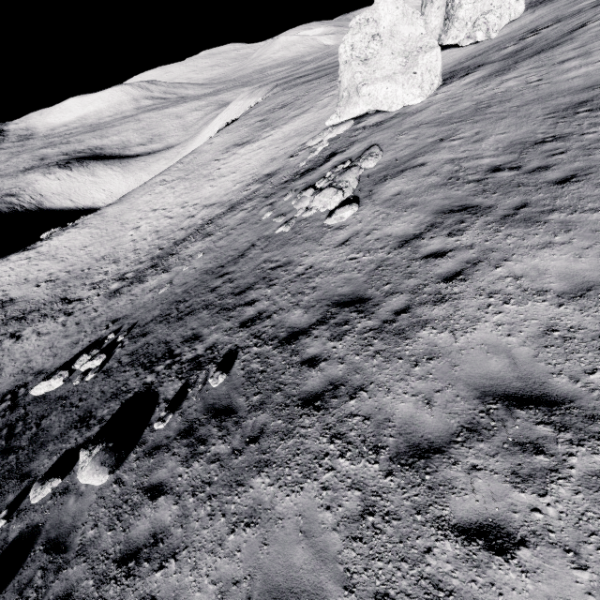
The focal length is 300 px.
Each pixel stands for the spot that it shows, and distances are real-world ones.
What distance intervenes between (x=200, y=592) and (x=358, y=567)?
2.42 meters

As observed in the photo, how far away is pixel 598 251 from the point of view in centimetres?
564

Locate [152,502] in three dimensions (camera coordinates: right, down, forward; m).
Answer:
(-2.94, 4.02, 5.96)

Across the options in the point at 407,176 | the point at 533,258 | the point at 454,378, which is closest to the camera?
the point at 454,378

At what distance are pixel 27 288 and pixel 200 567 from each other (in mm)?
38520

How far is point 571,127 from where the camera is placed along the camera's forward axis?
9297mm

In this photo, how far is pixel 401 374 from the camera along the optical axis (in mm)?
5578

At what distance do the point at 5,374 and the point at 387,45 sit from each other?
103 feet

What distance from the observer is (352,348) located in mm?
6637

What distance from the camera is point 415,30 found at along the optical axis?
1891 centimetres

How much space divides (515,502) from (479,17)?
3181 centimetres

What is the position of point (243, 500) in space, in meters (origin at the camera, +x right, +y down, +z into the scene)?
(-0.96, 3.40, 5.10)

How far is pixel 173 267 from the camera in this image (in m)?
19.6

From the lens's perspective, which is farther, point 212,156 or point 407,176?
point 212,156

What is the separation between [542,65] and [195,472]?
70.2ft

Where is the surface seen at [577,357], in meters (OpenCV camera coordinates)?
(4.20, 0.87, 4.55)

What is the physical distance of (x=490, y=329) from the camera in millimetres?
5477

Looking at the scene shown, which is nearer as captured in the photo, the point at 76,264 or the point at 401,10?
the point at 401,10

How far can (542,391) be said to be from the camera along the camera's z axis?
441cm

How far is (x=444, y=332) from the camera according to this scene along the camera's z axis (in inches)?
230

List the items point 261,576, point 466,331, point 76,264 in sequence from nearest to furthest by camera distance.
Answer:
point 261,576 → point 466,331 → point 76,264

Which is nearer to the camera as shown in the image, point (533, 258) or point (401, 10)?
point (533, 258)

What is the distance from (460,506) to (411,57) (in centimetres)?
2311
